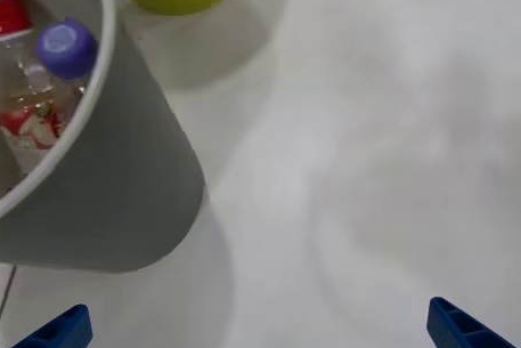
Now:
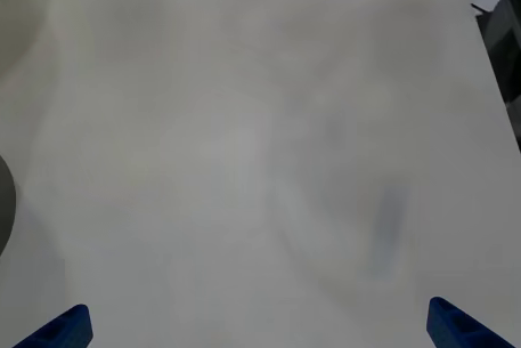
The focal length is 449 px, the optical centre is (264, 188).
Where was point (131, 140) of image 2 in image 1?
[329, 183]
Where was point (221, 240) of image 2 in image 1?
[399, 311]
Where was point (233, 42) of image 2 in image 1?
[454, 122]
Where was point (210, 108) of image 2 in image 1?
[416, 179]
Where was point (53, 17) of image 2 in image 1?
[278, 40]
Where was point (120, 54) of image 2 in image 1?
[337, 96]
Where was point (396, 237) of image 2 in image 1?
out of view
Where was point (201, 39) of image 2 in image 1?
[422, 108]
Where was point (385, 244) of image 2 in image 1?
out of view
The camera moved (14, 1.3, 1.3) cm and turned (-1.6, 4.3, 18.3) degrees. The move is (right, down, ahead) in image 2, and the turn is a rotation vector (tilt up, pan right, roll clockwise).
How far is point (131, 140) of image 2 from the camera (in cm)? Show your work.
Match in image 1: (329, 183)
Lens distortion: small
Corrected for the turn = (329, 183) rotated by (1.6, -4.3, -18.3) degrees = (289, 156)
Shift in x = 289 − 131 = 158 px
Pixels from centre = 289 − 264 = 25 px
Depth = (focal length × move right − pixels from centre × move ahead) / shift = (449 × 14 − 25 × 1.3) / 158 = (6286 − 32.5) / 158 = 6253.5 / 158 = 39.6 cm
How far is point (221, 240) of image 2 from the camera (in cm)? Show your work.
Match in image 1: (399, 311)
Lens distortion: small
Corrected for the turn = (399, 311) rotated by (1.6, -4.3, -18.3) degrees = (392, 253)
Shift in x = 392 − 221 = 171 px
Pixels from centre = 392 − 264 = 128 px
Depth = (focal length × move right − pixels from centre × move ahead) / shift = (449 × 14 − 128 × 1.3) / 171 = (6286 − 166.4) / 171 = 6119.6 / 171 = 35.8 cm
